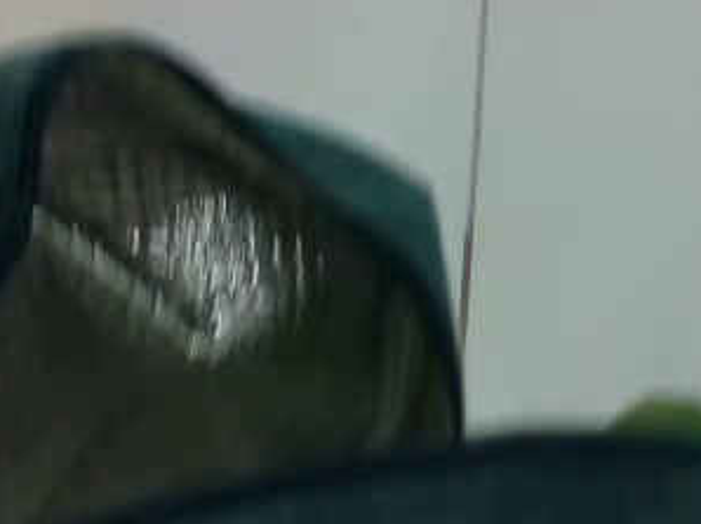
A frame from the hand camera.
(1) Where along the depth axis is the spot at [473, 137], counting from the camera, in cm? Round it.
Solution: approximately 57 centimetres
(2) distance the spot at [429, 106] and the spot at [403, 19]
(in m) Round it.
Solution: approximately 0.04 metres
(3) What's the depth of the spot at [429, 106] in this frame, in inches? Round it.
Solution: approximately 24 inches
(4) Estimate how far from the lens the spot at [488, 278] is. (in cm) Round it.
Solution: approximately 57 centimetres
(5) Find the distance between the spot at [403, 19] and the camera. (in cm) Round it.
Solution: approximately 61 centimetres
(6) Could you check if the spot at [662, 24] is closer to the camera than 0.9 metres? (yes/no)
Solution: yes
